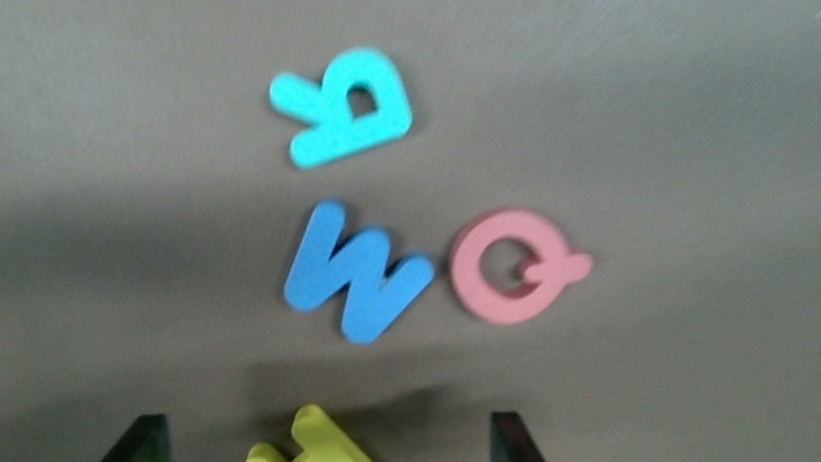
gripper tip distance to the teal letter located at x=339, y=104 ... 9.0 centimetres.
